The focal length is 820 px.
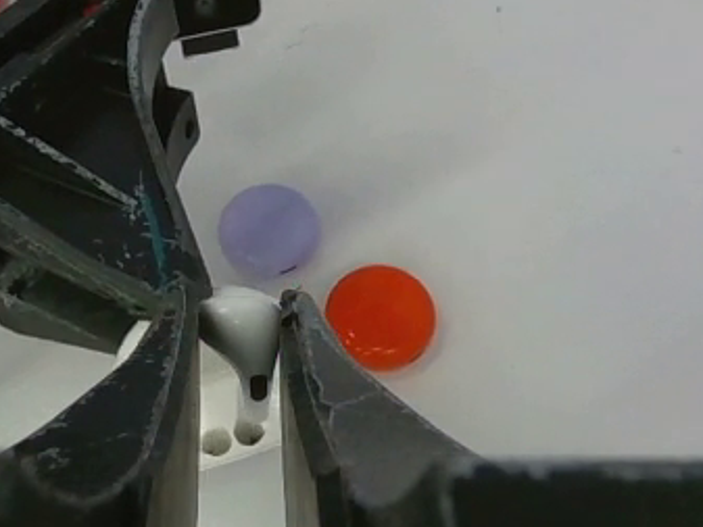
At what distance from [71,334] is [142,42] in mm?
85

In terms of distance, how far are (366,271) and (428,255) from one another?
1.58 inches

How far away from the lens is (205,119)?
44.6 centimetres

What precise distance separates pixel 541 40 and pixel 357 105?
0.112 metres

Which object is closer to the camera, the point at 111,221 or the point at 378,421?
the point at 378,421

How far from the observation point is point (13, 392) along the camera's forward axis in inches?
14.40

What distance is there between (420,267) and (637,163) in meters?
0.125

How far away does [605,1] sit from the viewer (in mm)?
482

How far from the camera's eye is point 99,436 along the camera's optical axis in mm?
81

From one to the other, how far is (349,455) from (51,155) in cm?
15.1

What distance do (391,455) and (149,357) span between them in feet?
0.136

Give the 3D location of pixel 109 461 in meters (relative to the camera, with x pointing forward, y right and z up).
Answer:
(0.073, -0.022, -0.018)

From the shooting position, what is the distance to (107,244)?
192mm

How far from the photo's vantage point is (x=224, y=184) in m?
0.422

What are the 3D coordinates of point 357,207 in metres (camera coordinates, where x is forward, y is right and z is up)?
(0.415, 0.002, 0.029)

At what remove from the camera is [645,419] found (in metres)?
0.356

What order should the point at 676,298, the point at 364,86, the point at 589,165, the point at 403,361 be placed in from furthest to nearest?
the point at 364,86 → the point at 589,165 → the point at 676,298 → the point at 403,361

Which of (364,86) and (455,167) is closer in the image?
(455,167)

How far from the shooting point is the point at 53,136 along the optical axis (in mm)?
214

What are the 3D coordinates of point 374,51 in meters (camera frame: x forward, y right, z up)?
(0.470, 0.013, 0.123)

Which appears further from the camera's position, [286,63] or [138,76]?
[286,63]

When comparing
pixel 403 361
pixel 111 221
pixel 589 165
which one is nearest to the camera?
pixel 111 221

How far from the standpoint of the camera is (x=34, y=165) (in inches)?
8.01
